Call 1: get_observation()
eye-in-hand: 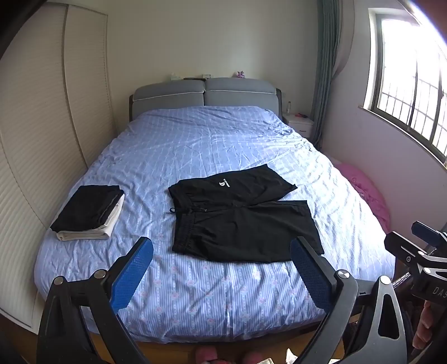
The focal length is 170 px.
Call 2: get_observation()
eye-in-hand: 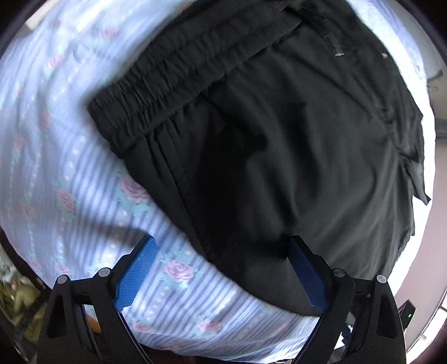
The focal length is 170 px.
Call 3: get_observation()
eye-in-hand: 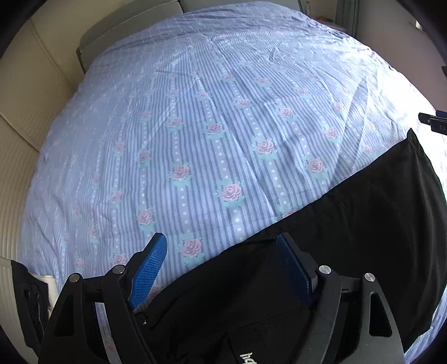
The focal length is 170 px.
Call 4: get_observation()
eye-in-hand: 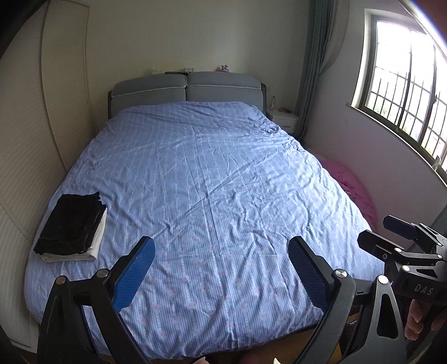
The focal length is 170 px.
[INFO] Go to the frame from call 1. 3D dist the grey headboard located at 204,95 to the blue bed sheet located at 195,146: 1078 mm
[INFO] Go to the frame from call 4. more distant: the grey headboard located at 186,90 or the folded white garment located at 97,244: the grey headboard
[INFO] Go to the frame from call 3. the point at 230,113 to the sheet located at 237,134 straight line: 42 mm
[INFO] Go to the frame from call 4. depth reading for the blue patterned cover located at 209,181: 784 mm
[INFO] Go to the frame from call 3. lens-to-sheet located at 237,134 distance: 205 mm
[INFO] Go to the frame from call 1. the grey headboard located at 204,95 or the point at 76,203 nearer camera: the point at 76,203
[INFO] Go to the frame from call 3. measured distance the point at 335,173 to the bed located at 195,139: 176 mm
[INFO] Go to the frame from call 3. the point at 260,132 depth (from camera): 201 mm
